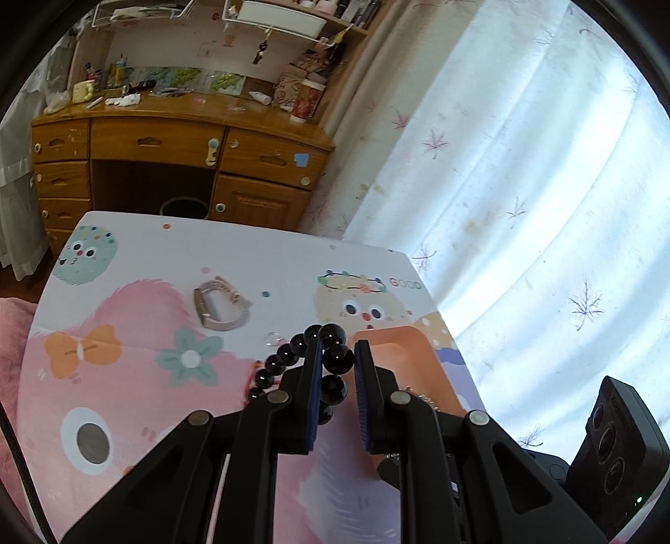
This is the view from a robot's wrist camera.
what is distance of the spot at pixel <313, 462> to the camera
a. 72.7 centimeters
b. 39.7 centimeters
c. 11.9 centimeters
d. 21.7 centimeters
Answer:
d
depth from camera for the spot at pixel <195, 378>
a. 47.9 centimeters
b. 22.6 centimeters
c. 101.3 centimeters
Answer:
b
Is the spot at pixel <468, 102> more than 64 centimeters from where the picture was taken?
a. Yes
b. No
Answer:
b
